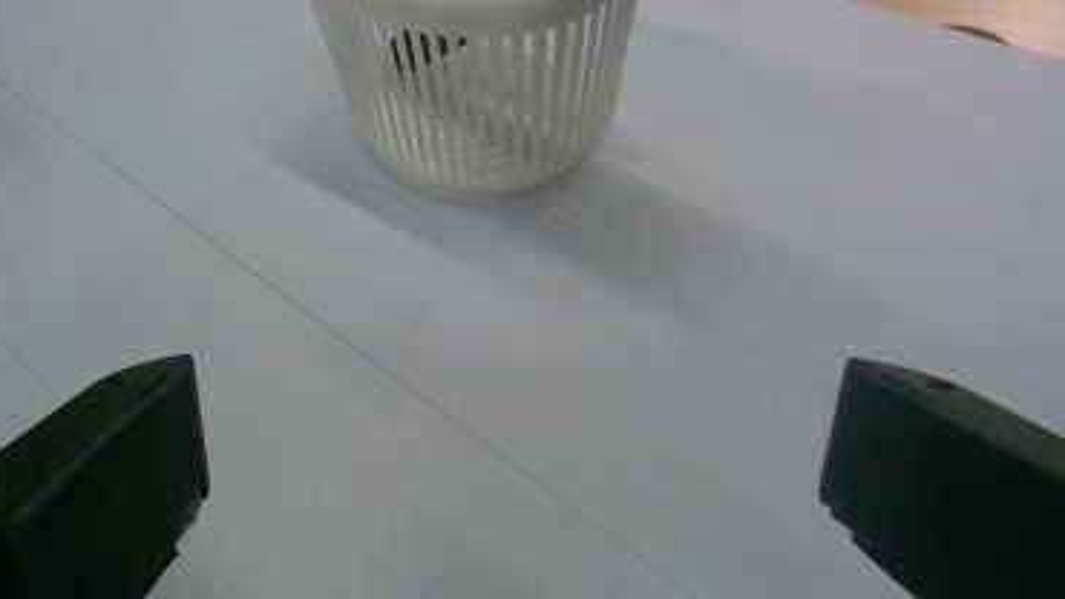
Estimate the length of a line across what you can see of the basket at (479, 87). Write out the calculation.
Physical span ≈ 11.5 cm
Opposite edges: (346, 97), (617, 97)
Span in the image = 617 − 346 = 271 px
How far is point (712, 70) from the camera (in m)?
0.306
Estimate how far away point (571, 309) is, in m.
0.245
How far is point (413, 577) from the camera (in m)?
0.201
